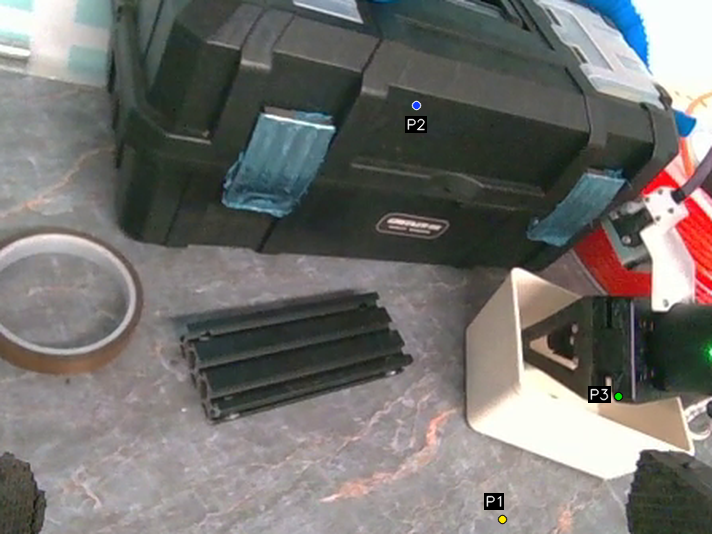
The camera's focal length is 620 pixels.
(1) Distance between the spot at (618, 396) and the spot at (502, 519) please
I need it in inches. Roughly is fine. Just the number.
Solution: 4
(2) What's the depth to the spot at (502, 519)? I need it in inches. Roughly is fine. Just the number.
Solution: 16
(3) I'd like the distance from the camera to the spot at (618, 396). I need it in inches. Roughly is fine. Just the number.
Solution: 15
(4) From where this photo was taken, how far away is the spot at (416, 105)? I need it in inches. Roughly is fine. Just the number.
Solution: 15
